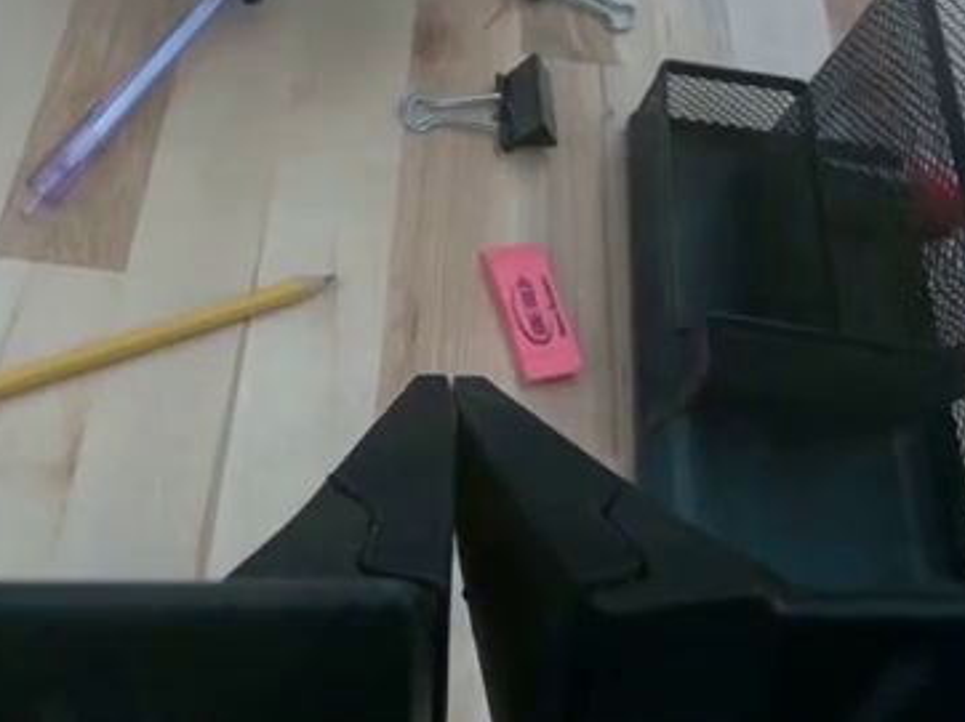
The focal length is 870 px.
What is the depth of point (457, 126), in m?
0.327
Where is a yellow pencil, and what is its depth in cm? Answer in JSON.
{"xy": [11, 382], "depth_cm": 26.6}
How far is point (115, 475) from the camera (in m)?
0.259
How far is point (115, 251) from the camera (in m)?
0.293
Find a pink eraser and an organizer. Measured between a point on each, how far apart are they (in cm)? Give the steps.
Pink eraser: pixel (515, 265), depth ≈ 29.6 cm
Organizer: pixel (859, 440), depth ≈ 27.7 cm
Offset in the image plane ≈ 12.1 cm
Depth offset = 29.6 - 27.7 = 1.9 cm
Total distance = √(offset in the image plane² + depth offset²) = √(12.1² + 1.9²) = 12.2 cm
